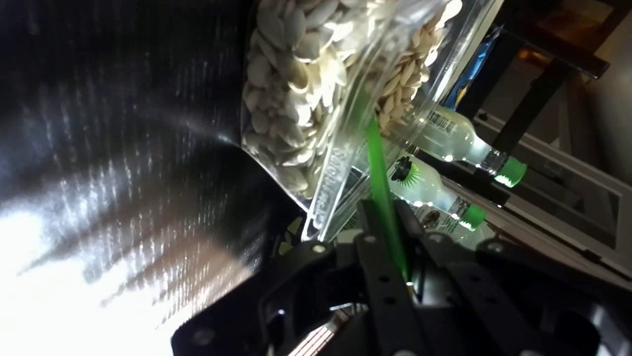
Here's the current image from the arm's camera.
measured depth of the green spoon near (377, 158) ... 6.9 inches
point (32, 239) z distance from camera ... 4.9 inches
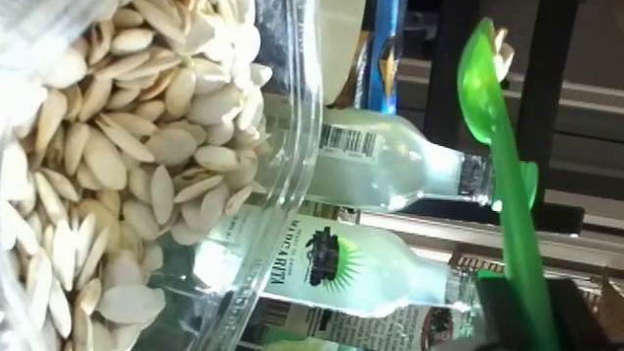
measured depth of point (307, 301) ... 14.8 inches
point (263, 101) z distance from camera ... 10.8 inches
